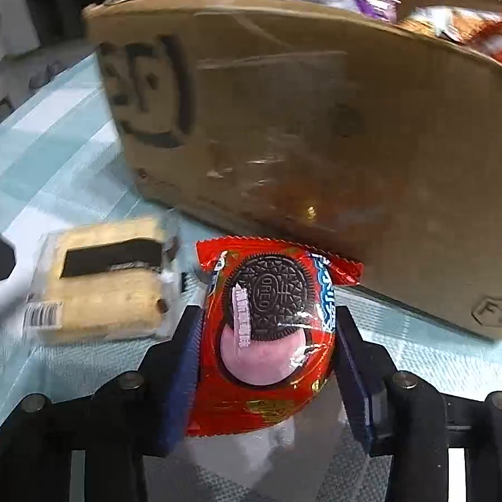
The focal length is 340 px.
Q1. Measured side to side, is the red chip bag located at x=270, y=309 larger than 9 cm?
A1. no

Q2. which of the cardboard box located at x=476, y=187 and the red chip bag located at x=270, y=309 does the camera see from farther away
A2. red chip bag

